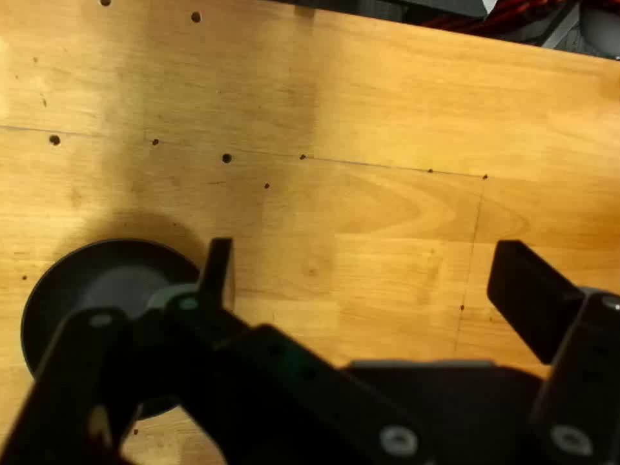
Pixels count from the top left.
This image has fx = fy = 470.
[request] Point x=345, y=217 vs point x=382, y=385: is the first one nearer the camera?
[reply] No
